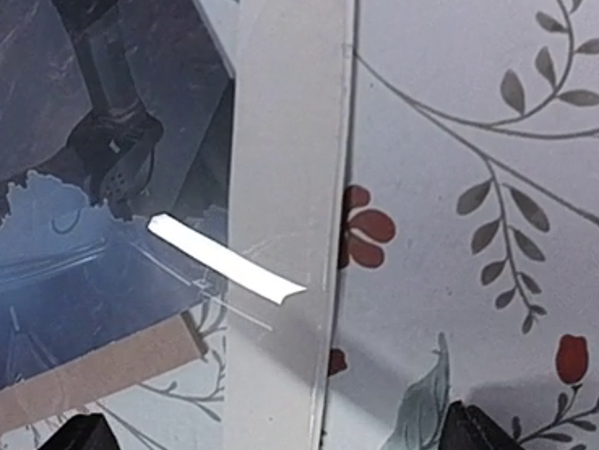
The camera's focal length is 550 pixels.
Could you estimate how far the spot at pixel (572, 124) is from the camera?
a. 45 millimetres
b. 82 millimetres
b.
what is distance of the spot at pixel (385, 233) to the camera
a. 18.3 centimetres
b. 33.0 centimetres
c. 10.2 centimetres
c.
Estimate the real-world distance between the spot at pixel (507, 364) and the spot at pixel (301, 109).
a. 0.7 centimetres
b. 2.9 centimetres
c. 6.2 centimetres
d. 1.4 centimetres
c.
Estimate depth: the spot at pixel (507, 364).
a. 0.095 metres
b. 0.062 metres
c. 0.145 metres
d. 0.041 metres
a.
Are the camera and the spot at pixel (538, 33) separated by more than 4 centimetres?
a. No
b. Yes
b.
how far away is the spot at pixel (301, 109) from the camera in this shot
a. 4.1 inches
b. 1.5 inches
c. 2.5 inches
a.
